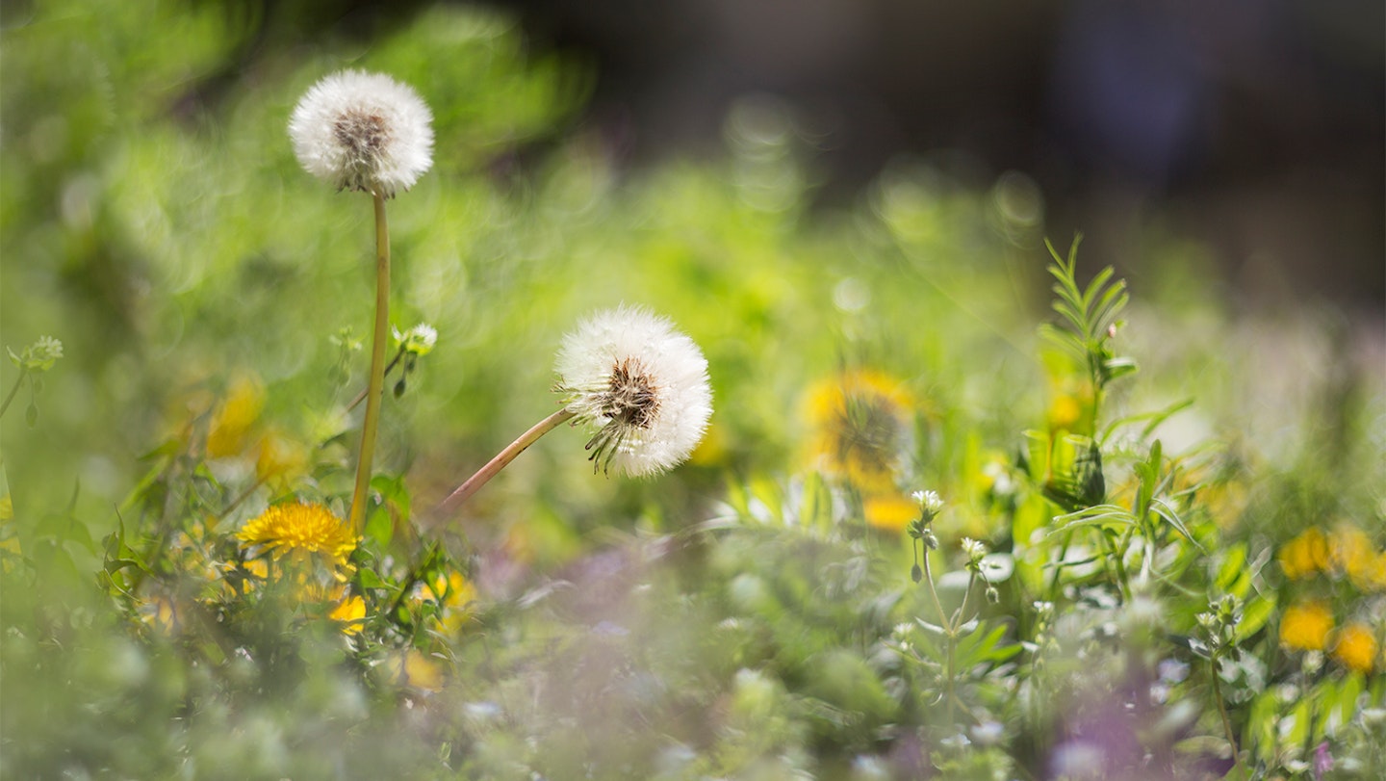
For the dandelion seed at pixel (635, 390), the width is 4.1 cm.
